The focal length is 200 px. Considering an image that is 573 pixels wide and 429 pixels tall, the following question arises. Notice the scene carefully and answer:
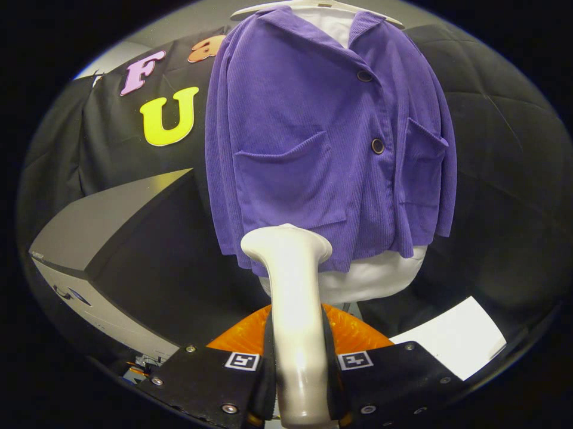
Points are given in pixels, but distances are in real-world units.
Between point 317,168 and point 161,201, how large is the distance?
8.58 inches

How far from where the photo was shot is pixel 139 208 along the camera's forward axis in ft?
0.585

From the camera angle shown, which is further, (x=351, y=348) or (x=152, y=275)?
(x=152, y=275)

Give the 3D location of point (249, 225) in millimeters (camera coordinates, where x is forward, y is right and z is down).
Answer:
(286, -55, 18)

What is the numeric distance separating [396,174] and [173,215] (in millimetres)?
322

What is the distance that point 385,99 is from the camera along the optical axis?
0.191 metres

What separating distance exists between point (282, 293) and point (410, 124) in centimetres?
26.6

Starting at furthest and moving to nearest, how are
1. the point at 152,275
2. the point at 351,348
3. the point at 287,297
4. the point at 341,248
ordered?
the point at 341,248
the point at 152,275
the point at 287,297
the point at 351,348

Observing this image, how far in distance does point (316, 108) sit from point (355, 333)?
273mm

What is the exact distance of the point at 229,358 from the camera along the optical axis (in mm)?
57

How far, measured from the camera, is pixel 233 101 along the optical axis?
225mm

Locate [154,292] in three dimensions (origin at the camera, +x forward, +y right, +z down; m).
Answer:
(0.177, -0.161, 0.104)

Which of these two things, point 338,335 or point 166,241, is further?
point 166,241

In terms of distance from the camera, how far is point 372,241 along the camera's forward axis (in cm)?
27.8

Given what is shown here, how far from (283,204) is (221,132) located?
0.504 ft

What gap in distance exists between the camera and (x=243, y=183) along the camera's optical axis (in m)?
0.270

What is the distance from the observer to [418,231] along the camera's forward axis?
0.929 feet

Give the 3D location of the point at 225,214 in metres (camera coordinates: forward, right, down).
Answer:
(0.325, -0.104, 0.000)

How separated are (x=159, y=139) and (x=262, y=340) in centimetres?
99.7

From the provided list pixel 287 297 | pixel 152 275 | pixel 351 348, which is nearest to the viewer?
pixel 351 348

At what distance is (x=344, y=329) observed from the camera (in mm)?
89

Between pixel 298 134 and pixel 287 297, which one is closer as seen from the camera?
pixel 287 297

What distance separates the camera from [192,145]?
766 millimetres
